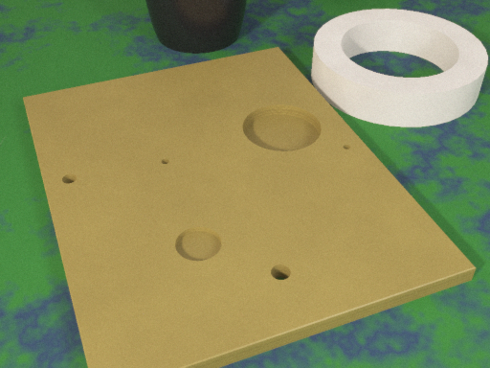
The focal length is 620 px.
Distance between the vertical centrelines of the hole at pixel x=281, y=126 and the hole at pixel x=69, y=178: 124 millimeters
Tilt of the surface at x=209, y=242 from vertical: 90°
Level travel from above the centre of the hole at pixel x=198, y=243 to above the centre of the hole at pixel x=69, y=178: 85 millimeters
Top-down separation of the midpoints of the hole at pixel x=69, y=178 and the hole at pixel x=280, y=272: 126 millimeters
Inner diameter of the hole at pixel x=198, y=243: 22 millimeters
